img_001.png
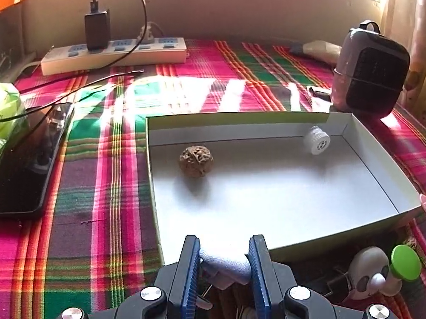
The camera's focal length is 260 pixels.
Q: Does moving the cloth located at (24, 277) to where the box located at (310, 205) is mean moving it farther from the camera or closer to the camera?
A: Farther.
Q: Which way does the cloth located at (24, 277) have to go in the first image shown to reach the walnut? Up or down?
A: Up.
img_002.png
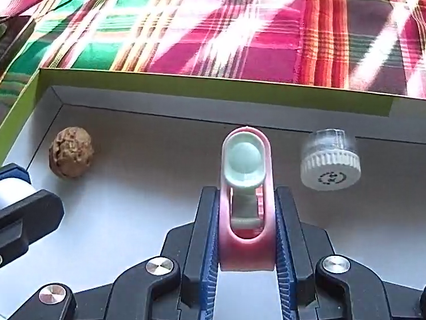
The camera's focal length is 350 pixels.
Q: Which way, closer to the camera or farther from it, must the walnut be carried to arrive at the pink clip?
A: Closer.
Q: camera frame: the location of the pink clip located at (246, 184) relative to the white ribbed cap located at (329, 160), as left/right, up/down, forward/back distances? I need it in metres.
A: Left 0.034 m, down 0.003 m, back 0.029 m.
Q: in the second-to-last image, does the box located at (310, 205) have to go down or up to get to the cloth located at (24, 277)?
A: Down.
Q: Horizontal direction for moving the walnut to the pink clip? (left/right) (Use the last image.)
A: Right.
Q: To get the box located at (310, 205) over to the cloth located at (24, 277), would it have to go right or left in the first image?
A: Left.
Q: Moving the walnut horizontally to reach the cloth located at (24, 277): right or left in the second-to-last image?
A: Left.
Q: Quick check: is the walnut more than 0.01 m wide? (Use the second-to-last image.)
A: Yes.
